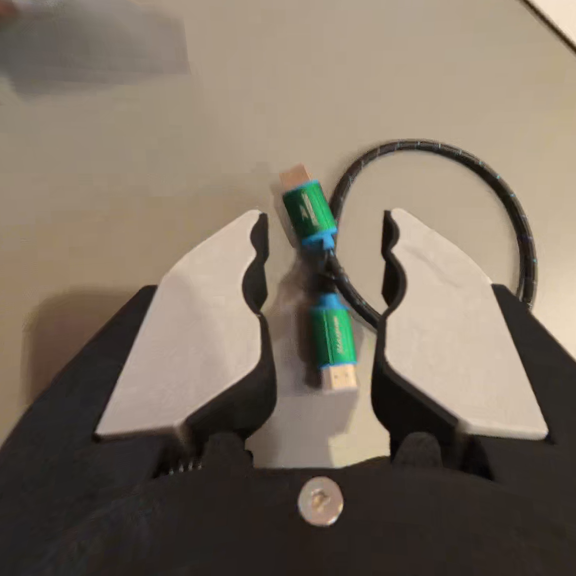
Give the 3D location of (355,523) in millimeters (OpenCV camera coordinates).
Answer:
(9, 29, 51)

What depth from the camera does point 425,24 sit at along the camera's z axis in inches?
9.47

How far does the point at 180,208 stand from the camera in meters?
0.188

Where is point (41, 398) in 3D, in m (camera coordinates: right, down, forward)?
(-0.043, 0.018, 0.076)

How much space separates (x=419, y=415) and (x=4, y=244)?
0.594 ft

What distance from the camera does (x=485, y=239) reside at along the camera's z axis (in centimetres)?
21.0

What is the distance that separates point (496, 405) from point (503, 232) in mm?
184

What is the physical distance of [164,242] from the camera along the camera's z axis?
0.601ft

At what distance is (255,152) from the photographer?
20.0cm

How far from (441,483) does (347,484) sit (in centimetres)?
1.3

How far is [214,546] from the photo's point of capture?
0.052 m

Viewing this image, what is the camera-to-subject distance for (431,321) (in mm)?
81

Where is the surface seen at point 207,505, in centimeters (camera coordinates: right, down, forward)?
(-1.0, 2.7, 5.5)

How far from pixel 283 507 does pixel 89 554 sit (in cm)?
2.3

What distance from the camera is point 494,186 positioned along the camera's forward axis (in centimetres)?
21.7

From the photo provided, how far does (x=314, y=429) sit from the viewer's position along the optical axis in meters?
0.177

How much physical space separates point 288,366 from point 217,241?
0.087 m
